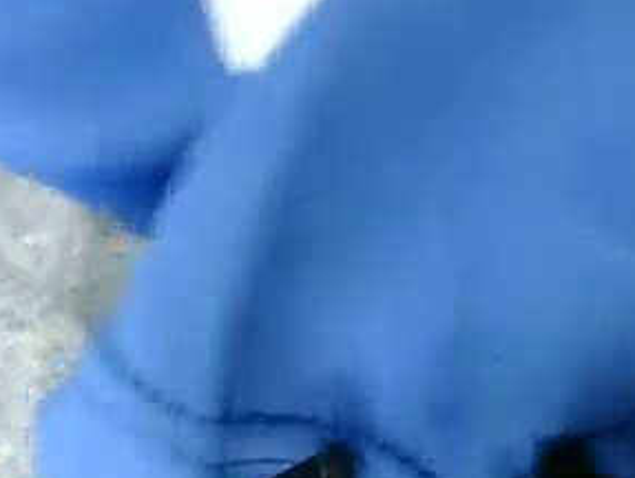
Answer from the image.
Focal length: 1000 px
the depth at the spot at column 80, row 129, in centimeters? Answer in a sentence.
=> Along the camera's viewing axis, the spot at column 80, row 129 is 13.1 cm out.
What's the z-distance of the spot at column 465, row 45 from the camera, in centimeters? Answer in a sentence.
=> Looking through the camera, the spot at column 465, row 45 is about 11.7 cm away.
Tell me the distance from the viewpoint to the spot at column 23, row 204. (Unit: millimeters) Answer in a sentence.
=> The distance between the lens and the spot at column 23, row 204 is 144 mm.
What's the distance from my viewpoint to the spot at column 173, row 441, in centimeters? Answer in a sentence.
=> The distance from the camera to the spot at column 173, row 441 is 14.0 cm.
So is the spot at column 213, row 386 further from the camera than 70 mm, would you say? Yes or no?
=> Yes
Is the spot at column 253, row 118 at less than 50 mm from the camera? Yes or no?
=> No
